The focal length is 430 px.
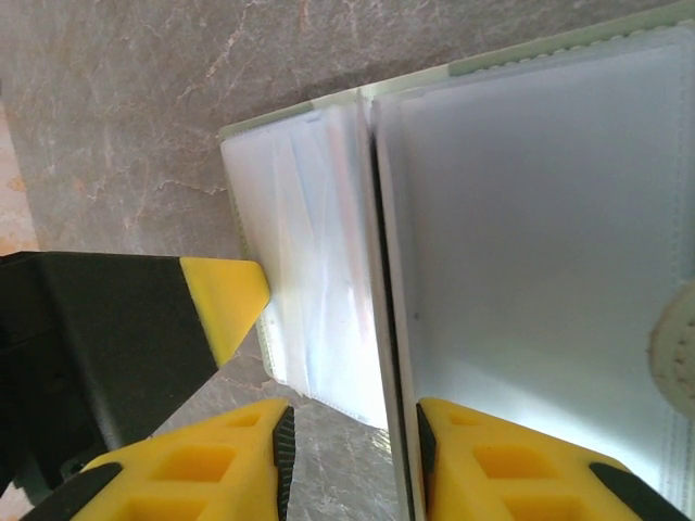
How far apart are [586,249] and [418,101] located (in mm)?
52

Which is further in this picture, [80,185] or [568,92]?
[80,185]

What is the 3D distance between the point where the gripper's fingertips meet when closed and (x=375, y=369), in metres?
0.037

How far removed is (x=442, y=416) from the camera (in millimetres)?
79

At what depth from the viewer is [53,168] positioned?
1.097ft

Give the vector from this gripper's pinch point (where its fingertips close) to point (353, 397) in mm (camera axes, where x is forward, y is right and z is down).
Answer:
(49, 0, 12)

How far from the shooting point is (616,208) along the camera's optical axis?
0.270ft

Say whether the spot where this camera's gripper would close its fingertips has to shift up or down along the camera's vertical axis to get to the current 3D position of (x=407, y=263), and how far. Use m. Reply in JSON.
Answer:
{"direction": "up", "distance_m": 0.033}

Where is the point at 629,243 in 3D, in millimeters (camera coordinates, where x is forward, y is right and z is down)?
(83, 54, -3)

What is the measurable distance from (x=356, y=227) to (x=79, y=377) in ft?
0.263

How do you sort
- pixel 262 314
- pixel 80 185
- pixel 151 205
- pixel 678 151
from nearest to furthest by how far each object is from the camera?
pixel 678 151 → pixel 262 314 → pixel 151 205 → pixel 80 185

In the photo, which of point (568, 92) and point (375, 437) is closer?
point (568, 92)

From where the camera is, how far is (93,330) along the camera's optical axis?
105 mm

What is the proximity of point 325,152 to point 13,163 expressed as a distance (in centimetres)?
46.3

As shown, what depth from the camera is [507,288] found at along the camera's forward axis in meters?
0.101

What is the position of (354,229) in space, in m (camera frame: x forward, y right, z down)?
(0.118, 0.001, -0.008)

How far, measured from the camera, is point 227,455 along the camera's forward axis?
0.225 feet

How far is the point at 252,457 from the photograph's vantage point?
0.065 meters

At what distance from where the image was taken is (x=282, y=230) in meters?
0.140

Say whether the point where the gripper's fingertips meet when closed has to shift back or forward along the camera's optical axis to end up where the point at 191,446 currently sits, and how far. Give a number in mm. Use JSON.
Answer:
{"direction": "back", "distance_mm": 24}

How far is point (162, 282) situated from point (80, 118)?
0.708 ft

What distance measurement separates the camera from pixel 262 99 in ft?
0.484

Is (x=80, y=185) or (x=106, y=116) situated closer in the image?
(x=106, y=116)

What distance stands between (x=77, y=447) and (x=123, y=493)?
0.068 metres

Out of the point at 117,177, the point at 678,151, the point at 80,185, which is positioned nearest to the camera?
the point at 678,151

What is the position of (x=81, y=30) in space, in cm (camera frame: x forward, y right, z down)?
(23.5, -15.1, -12.7)
